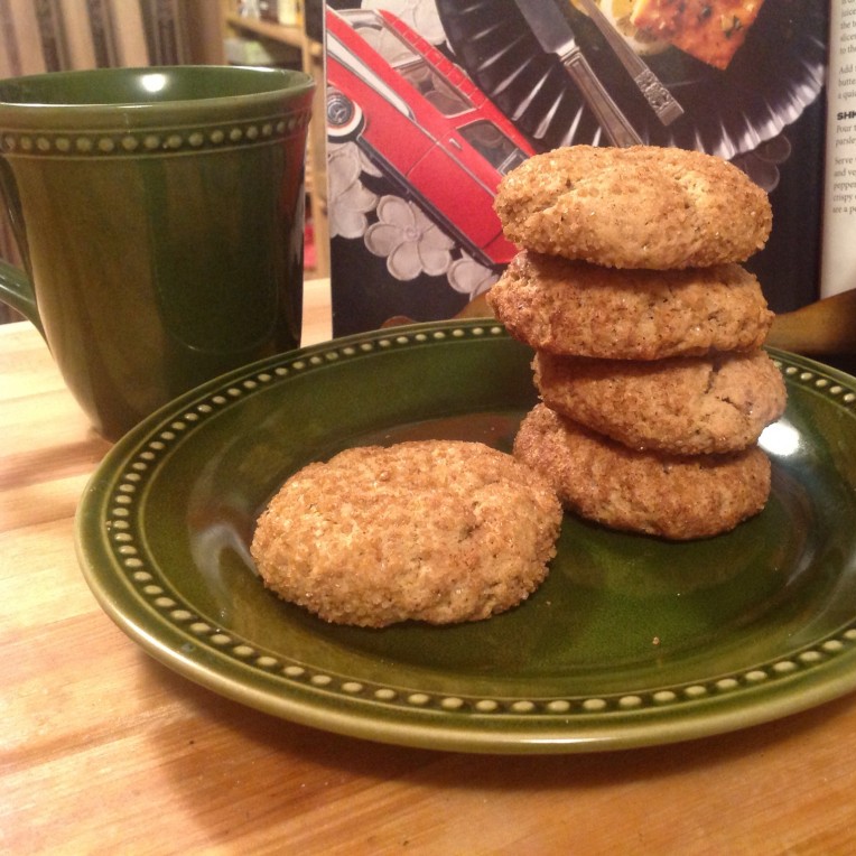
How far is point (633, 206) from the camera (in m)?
0.25
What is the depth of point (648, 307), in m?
0.27
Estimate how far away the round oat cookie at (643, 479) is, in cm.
28.7
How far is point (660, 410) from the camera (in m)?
0.28
